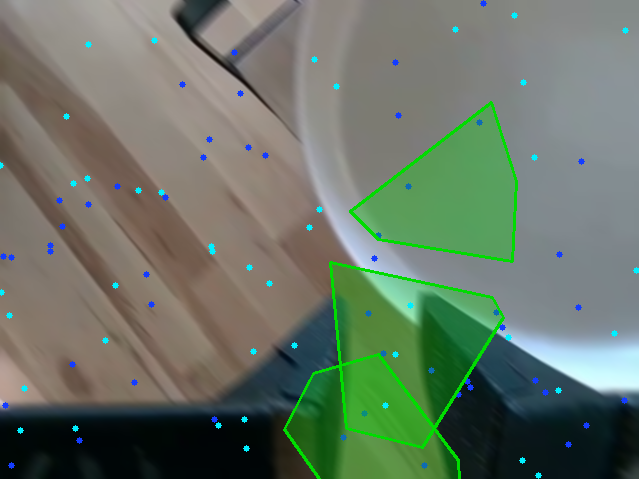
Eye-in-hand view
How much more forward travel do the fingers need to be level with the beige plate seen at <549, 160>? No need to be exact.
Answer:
57 mm in the pointing direction.
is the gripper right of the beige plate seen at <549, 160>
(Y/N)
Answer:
N.
